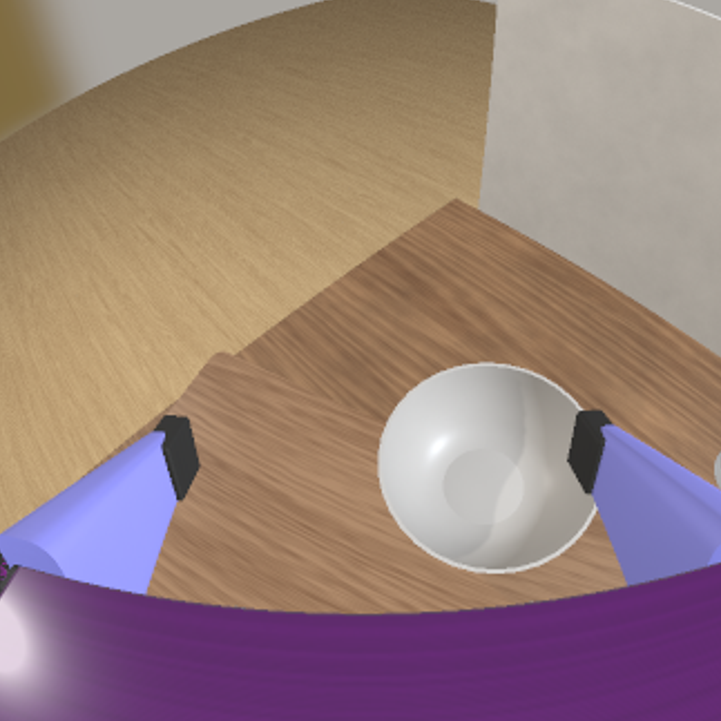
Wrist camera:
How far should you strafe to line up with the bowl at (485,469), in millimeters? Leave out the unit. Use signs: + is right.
85
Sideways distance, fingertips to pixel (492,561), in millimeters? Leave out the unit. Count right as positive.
76
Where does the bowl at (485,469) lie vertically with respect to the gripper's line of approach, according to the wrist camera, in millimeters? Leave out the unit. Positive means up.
-183
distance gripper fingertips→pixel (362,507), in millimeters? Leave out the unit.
290
